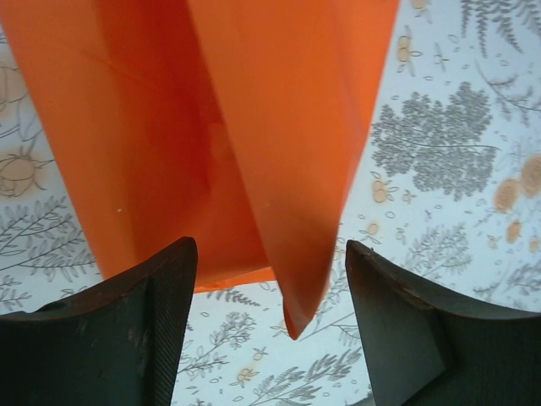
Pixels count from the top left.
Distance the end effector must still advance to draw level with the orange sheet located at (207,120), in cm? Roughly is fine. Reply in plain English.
It's 6 cm.
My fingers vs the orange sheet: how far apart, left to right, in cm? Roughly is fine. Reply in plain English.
About 3 cm to the left.
